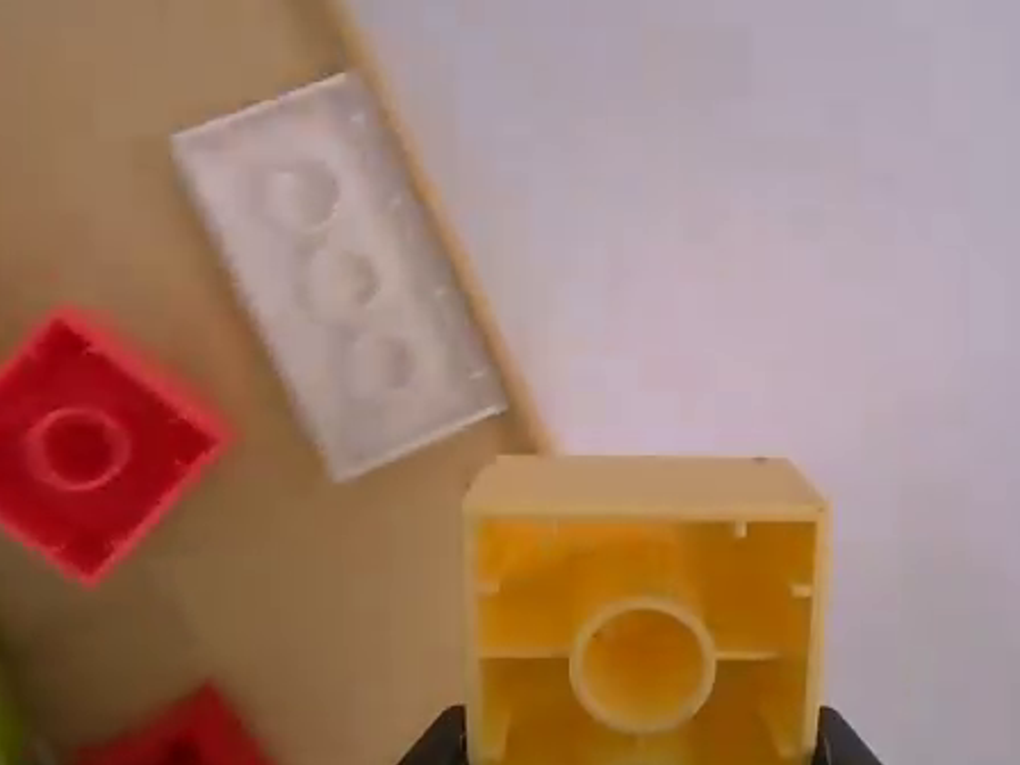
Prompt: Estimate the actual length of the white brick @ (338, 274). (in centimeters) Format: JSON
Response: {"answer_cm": 6.4}

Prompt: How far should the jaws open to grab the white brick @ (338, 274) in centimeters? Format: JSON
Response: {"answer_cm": 3.4}

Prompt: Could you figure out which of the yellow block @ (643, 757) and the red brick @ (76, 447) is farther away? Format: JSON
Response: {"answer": "red brick"}

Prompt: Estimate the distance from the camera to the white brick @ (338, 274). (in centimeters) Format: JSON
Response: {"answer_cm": 15.6}

